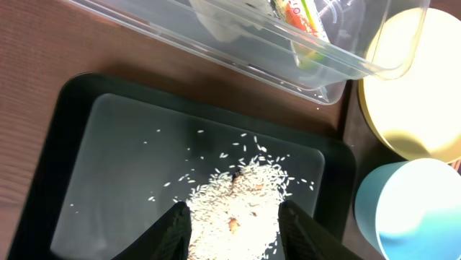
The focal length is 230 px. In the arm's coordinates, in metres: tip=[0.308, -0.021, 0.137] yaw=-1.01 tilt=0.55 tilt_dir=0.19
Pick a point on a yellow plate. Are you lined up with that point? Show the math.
Yellow plate: at (410, 104)
Going straight down, the gripper lands at: (199, 171)
Gap right in the picture ≈ 0.256 m
Gap up in the picture ≈ 0.079 m
Picture right, in the arm's axes = (cos(yaw), sin(yaw)) = (cos(-1.01), sin(-1.01)) = (0.532, -0.847)
Picture up, in the arm's axes = (-sin(yaw), cos(yaw)) = (0.847, 0.532)
Move = gap right × picture right + gap up × picture up = 0.256 × (0.532, -0.847) + 0.079 × (0.847, 0.532) = (0.203, -0.175) m
Target = tip + move = (0.308, -0.021) + (0.203, -0.175) = (0.511, -0.196) m
Distance to move = √(0.203² + (-0.175)²) = 0.268 m
Lined up (within 0.02 m)? 0.268 ≥ 0.02, so no
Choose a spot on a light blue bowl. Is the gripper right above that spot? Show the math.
Light blue bowl: at (408, 193)
Going straight down, the gripper lands at: (199, 171)
Gap right in the picture ≈ 0.248 m
Gap up in the picture ≈ -0.030 m
Picture right, in the arm's axes = (cos(yaw), sin(yaw)) = (cos(-1.01), sin(-1.01)) = (0.532, -0.847)
Picture up, in the arm's axes = (-sin(yaw), cos(yaw)) = (0.847, 0.532)
Move = gap right × picture right + gap up × picture up = 0.248 × (0.532, -0.847) + (-0.030) × (0.847, 0.532) = (0.107, -0.226) m
Target = tip + move = (0.308, -0.021) + (0.107, -0.226) = (0.415, -0.247) m
Distance to move = √(0.107² + (-0.226)²) = 0.250 m
Lined up (within 0.02 m)? 0.250 ≥ 0.02, so no
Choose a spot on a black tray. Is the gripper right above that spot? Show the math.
Black tray: at (106, 149)
Going straight down, the gripper lands at: (199, 171)
Gap right in the picture ≈ -0.088 m
Gap up in the picture ≈ 0.021 m
Picture right, in the arm's axes = (cos(yaw), sin(yaw)) = (cos(-1.01), sin(-1.01)) = (0.532, -0.847)
Picture up, in the arm's axes = (-sin(yaw), cos(yaw)) = (0.847, 0.532)
Move = gap right × picture right + gap up × picture up = -0.088 × (0.532, -0.847) + 0.021 × (0.847, 0.532) = (-0.029, 0.086) m
Target = tip + move = (0.308, -0.021) + (-0.029, 0.086) = (0.279, 0.065) m
Distance to move = √((-0.029)² + 0.086²) = 0.091 m
Lined up (within 0.02 m)? 0.091 ≥ 0.02, so no
